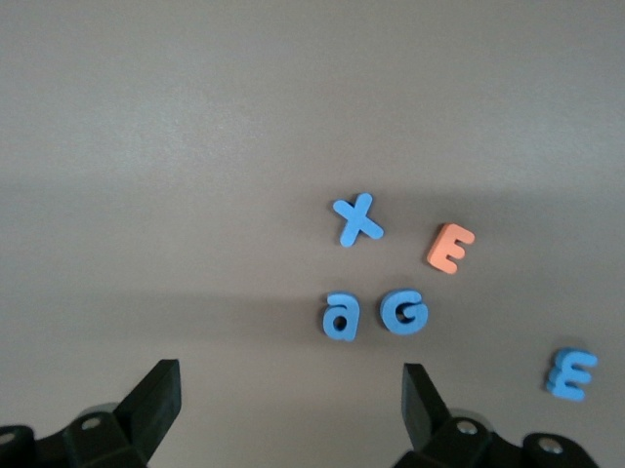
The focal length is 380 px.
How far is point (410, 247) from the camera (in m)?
0.26
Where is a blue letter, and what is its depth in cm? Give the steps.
Pixel: (400, 301)
Endpoints: (381, 317), (425, 306)
Span in the image = √((425 - 381)² + (317 - 306)²) = 45 px
True span ≈ 3.2 cm
Distance from the camera = focal length · true span / span in the image = 380 · 3.2 / 45 = 27.0 cm
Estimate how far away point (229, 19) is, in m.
0.24
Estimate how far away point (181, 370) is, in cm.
27.9
